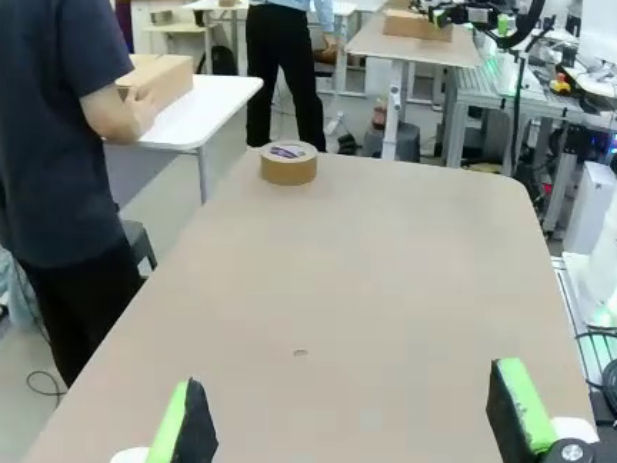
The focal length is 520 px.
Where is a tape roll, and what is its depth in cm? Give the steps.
Position in the image: (289, 160)
Opposite edges: (260, 162), (316, 162)
Apparent span = 316 − 260 = 56 px
Real span ≈ 10.5 cm
Depth = focal length × real span ÷ apparent span = 520 × 10.5 ÷ 56 = 97.5 cm
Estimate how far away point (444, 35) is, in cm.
242.1
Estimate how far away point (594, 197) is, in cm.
198.9
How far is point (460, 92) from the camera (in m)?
2.169
